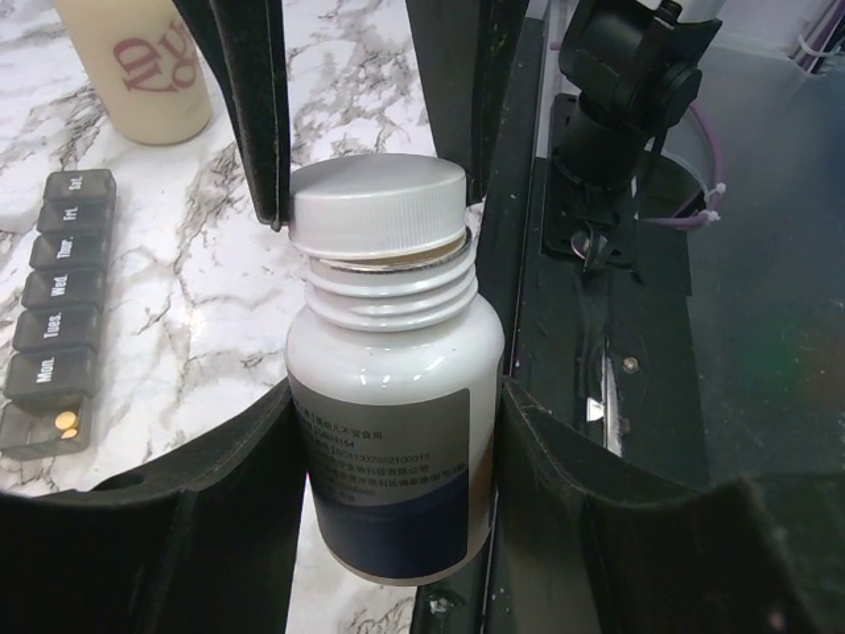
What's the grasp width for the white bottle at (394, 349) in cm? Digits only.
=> 5
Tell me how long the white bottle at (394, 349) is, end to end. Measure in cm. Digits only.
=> 10
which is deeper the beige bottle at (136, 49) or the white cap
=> beige bottle
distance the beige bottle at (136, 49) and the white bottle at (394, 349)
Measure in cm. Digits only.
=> 35
